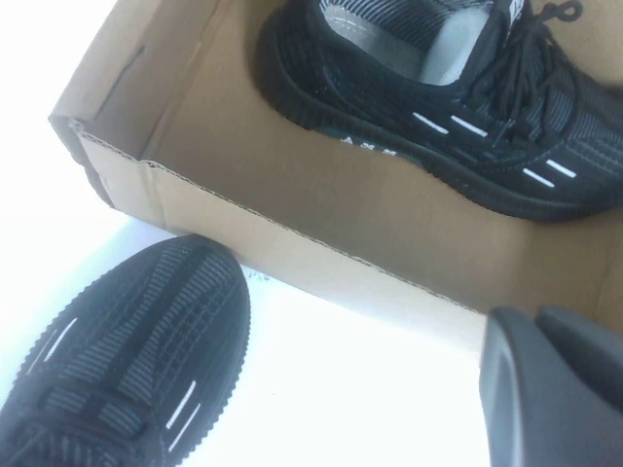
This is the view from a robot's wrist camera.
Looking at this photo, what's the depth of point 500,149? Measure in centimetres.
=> approx. 33.9cm
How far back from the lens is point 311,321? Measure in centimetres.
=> approx. 35.0cm
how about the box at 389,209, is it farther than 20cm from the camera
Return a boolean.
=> true
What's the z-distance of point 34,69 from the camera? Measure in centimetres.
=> approx. 34.3cm
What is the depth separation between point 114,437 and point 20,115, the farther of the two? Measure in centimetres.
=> approx. 8.2cm
